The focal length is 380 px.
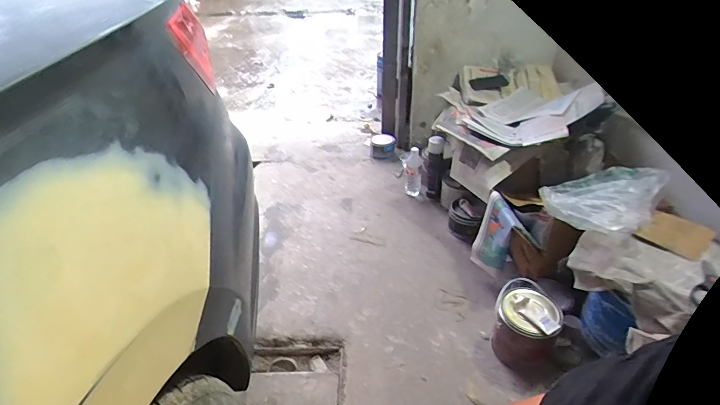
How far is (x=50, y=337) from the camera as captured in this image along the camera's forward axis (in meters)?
0.26

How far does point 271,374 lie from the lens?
1.03 metres

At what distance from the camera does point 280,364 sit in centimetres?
108.3

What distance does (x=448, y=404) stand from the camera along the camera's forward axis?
0.95 m

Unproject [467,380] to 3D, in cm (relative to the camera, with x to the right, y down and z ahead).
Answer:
(28.9, 48.1, 101.5)

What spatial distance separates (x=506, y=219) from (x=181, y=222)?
0.92 m

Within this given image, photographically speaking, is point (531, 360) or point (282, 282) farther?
point (282, 282)

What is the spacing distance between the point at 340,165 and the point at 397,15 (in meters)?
0.74

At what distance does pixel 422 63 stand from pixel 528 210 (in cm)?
79.6

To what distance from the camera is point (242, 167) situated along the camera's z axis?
2.653 ft

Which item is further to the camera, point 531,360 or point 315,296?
point 315,296

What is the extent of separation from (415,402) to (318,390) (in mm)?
251

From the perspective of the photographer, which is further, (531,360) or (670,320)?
(531,360)

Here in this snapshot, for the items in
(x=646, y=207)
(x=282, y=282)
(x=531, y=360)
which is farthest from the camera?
(x=282, y=282)

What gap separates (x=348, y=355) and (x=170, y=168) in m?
0.80

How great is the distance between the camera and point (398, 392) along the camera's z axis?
3.237 ft

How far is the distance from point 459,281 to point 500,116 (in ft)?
2.24

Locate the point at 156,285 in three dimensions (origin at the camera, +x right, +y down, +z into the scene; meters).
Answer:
(-0.204, 0.083, 0.377)

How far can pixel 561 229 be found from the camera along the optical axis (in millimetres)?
1050

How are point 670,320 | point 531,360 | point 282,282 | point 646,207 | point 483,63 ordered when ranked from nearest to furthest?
1. point 670,320
2. point 646,207
3. point 531,360
4. point 282,282
5. point 483,63

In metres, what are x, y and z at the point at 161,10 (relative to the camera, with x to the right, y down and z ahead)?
(-0.292, -0.282, 0.553)

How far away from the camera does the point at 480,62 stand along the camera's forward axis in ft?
5.15

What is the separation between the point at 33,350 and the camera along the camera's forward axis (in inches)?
9.65
